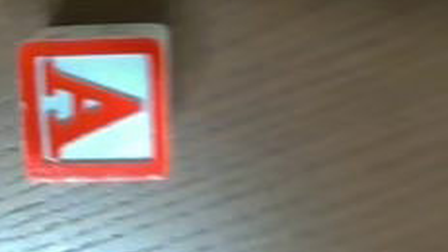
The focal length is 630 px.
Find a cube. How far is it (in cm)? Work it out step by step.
Pixel: (94, 69)
Edge pixels: (93, 27), (96, 181)
Span in pixels = √((96 - 93)² + (181 - 27)²) = 154 px
True span ≈ 3.2 cm
Distance = focal length × true span / span in pixels = 630 × 3.2 / 154 = 13.1 cm
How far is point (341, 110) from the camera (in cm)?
15.7
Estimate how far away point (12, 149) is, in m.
0.161
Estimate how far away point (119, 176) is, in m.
0.131
